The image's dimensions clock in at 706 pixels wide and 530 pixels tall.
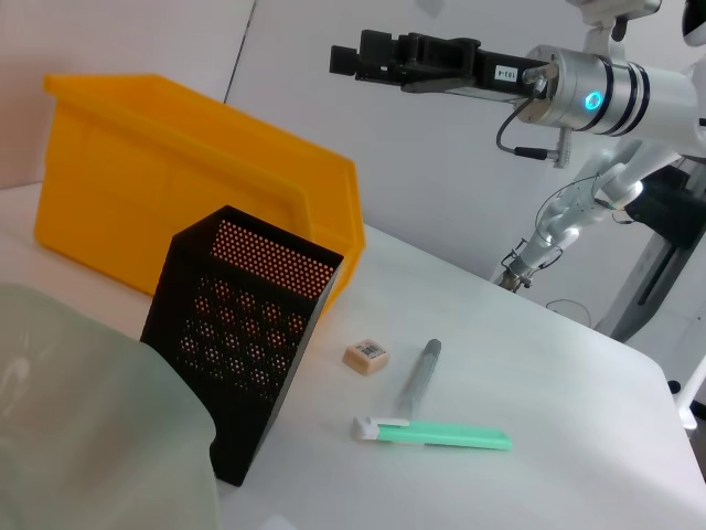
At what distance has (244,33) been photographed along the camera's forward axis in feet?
2.691

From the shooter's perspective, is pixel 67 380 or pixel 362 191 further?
pixel 362 191

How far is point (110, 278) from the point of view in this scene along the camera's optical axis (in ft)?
1.563

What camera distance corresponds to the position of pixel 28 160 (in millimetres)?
542

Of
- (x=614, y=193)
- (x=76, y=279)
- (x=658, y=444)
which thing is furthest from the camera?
(x=614, y=193)

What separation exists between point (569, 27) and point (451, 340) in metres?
0.390

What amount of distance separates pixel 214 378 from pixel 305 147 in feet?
0.878

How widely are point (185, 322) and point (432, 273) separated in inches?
18.69

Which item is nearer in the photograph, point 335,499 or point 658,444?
point 335,499

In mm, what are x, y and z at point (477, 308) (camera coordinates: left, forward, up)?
(-137, 703, -43)

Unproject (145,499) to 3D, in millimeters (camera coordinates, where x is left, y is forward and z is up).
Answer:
(79, 266, -91)

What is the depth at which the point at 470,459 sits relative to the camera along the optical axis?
1.435 feet

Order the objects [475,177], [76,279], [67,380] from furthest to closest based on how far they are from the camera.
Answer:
[475,177] → [76,279] → [67,380]

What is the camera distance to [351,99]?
2.704 ft

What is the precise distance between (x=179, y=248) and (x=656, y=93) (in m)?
0.384

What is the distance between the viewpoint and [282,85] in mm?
838

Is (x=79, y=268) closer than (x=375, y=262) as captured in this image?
Yes

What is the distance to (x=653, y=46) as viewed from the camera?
222.8 centimetres

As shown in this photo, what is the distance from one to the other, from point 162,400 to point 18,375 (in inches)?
2.91

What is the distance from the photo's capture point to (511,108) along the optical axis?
783 millimetres

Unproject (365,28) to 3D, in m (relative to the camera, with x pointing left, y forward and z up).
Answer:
(-0.024, 0.795, 0.282)

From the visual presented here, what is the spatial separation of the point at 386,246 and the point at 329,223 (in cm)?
23.8

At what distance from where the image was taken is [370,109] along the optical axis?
0.822m
